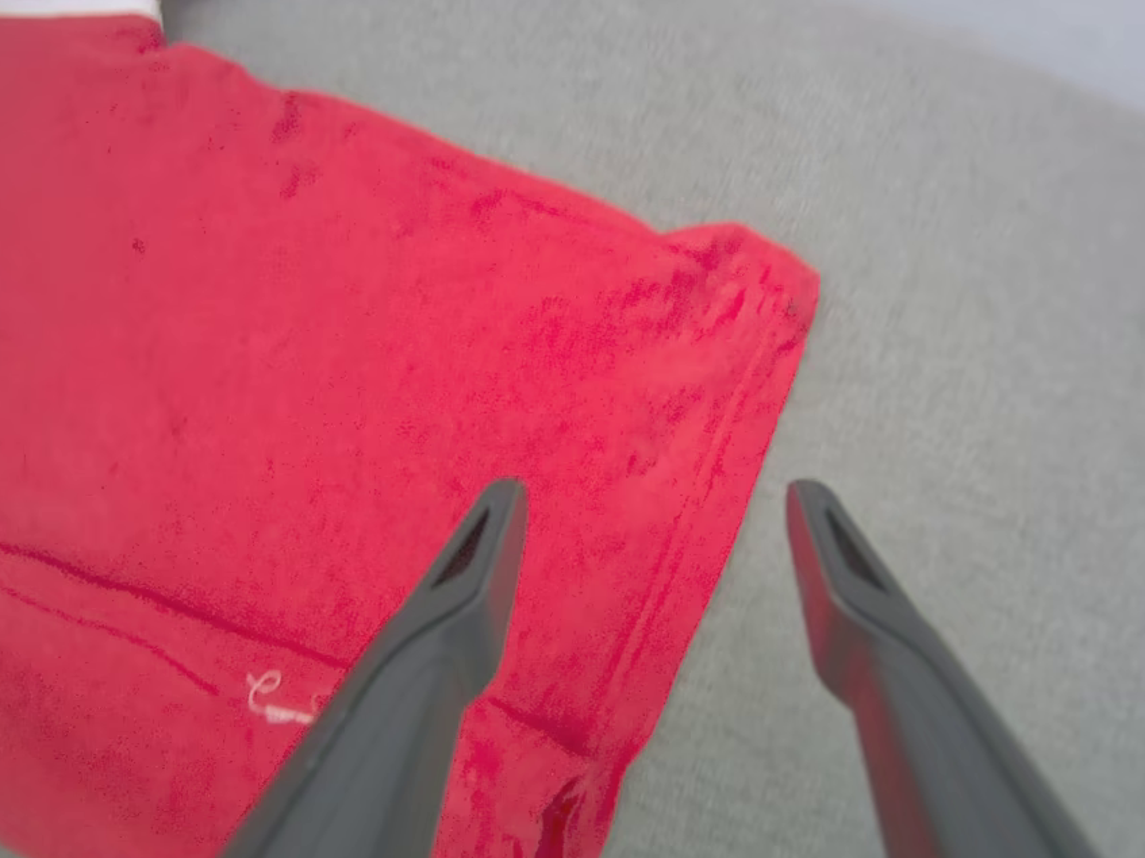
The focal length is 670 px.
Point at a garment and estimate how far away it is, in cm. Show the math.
Position in the image: (193, 323)
Opposite edges: (26, 855), (329, 98)
Size in pixels = √((329 - 26)² + (855 - 98)²) = 815 px
Physical size ≈ 26.3 cm
Distance from the camera = focal length · physical size / size in pixels = 670 · 26.3 / 815 = 21.6 cm
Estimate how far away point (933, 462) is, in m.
0.222
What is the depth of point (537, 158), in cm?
24.9
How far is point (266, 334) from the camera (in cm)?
21.5
